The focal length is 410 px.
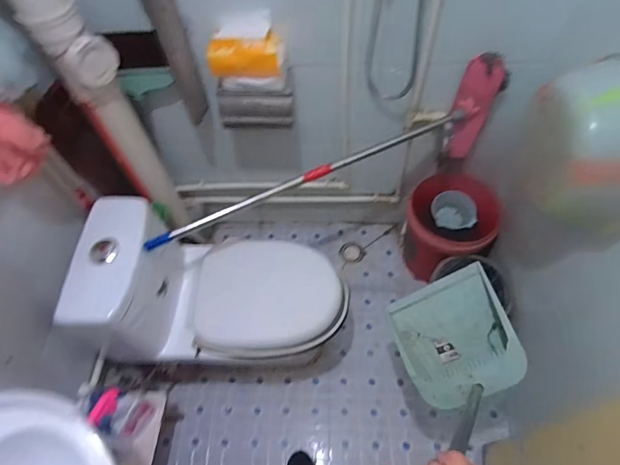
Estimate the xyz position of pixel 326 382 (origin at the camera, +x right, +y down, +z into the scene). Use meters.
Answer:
(0.052, 0.470, 1.286)

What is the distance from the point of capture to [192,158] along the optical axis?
4.165 feet

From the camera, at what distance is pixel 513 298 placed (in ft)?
3.794

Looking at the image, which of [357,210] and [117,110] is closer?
[117,110]

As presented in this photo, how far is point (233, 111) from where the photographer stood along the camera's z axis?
40.90 inches

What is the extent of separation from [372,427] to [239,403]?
16.21 inches

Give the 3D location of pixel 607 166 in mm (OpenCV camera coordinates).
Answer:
(502, -111, 691)

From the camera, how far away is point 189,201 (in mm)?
1357

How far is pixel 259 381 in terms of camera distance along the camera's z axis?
4.266 feet

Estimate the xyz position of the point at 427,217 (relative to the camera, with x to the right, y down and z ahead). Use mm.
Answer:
(397, -52, 1382)

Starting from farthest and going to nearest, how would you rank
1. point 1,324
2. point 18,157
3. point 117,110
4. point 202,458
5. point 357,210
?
1. point 357,210
2. point 202,458
3. point 117,110
4. point 1,324
5. point 18,157

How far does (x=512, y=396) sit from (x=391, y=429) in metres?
0.359

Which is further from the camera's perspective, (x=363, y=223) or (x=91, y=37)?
(x=363, y=223)

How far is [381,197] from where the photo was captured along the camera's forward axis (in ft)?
4.561

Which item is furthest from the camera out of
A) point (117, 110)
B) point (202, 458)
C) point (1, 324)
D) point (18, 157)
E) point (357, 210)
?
point (357, 210)

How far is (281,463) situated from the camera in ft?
3.891

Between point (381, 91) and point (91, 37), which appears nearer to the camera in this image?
point (91, 37)

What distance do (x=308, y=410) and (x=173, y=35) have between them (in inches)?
42.33

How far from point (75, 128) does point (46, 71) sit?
7.41 inches

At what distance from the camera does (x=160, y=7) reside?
32.50 inches

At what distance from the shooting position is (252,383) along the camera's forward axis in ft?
4.258

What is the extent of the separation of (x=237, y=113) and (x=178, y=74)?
169 millimetres

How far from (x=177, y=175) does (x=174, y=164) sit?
1.63 inches
